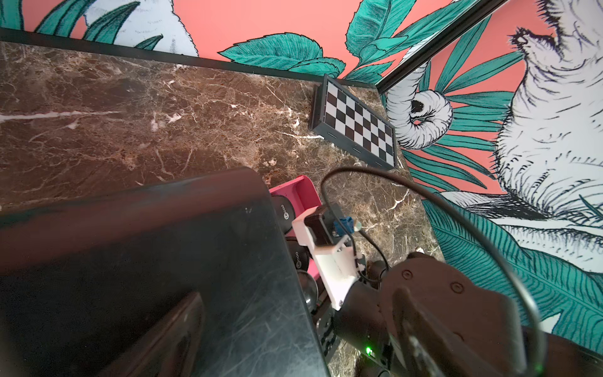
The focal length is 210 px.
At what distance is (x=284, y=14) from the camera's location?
36.8 cm

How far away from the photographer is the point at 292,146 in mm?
408

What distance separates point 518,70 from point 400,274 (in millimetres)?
647

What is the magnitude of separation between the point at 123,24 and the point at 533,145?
82.6 cm

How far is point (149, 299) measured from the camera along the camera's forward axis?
9.1 cm

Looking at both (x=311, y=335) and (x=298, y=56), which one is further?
(x=298, y=56)

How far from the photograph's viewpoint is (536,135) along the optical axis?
484mm

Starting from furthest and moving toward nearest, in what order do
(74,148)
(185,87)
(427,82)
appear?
(427,82)
(185,87)
(74,148)

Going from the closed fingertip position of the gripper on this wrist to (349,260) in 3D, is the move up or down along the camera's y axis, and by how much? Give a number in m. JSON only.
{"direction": "down", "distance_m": 0.022}

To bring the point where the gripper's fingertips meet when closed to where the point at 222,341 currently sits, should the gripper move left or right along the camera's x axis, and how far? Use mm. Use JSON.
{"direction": "left", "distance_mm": 35}

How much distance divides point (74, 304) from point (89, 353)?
18 millimetres

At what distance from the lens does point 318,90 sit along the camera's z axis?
18.57 inches

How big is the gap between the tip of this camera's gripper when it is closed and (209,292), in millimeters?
43

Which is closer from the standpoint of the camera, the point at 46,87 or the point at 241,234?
the point at 241,234

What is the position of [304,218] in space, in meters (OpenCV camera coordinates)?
(0.008, 0.031, 0.201)

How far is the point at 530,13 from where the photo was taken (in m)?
0.46

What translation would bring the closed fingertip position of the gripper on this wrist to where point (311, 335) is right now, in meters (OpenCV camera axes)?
(0.009, 0.034, 0.029)

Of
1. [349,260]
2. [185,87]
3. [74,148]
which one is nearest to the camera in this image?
[349,260]

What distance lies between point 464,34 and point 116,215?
2.579 feet

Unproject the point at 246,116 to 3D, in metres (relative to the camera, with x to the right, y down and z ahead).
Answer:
(-0.087, -0.109, 0.370)

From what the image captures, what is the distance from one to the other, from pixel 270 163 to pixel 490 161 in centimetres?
58.9

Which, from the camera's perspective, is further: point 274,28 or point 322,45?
point 322,45

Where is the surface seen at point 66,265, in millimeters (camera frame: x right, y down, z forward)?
(-90, 30, 83)

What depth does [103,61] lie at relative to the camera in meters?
0.27

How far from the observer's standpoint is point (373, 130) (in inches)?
20.38

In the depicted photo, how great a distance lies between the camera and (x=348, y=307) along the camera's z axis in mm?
197

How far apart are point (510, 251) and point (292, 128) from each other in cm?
64.8
